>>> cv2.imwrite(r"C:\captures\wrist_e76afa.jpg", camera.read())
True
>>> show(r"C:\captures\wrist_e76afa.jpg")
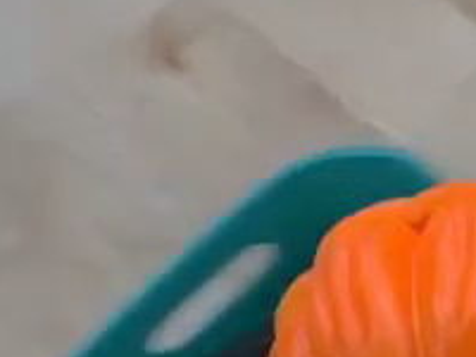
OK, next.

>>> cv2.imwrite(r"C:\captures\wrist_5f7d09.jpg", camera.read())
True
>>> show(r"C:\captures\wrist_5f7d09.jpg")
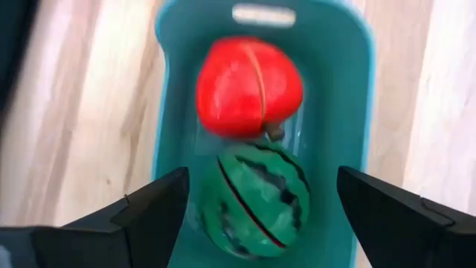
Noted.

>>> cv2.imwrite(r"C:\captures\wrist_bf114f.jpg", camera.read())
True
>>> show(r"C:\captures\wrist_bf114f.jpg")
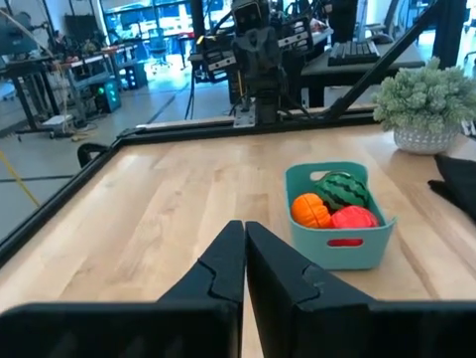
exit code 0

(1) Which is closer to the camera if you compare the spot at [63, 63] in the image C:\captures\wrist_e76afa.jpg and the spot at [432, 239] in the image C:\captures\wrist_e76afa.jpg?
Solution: the spot at [432, 239] in the image C:\captures\wrist_e76afa.jpg
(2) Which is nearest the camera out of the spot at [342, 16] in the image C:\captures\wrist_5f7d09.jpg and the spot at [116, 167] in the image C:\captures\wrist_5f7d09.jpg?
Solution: the spot at [342, 16] in the image C:\captures\wrist_5f7d09.jpg
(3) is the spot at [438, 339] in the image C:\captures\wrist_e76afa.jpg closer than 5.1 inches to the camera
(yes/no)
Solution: yes
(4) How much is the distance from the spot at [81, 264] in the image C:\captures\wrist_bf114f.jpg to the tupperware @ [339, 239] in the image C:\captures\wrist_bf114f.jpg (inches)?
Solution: 11.9 inches
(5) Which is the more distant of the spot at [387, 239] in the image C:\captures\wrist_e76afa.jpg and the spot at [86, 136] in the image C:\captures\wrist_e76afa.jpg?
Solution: the spot at [86, 136] in the image C:\captures\wrist_e76afa.jpg
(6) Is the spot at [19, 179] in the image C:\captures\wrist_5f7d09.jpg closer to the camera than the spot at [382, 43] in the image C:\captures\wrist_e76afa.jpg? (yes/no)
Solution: yes
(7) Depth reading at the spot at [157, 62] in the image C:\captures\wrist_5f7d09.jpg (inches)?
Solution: 6.6 inches
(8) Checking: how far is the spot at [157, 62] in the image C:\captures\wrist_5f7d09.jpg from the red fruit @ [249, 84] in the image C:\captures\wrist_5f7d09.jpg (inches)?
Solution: 3.5 inches
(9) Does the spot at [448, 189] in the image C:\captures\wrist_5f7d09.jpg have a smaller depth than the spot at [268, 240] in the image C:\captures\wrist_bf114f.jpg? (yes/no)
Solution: no
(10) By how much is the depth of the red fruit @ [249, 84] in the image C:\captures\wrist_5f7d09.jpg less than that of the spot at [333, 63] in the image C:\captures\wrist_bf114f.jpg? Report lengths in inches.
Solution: 37.9 inches
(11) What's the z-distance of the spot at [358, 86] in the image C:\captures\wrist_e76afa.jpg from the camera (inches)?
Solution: 9.3 inches
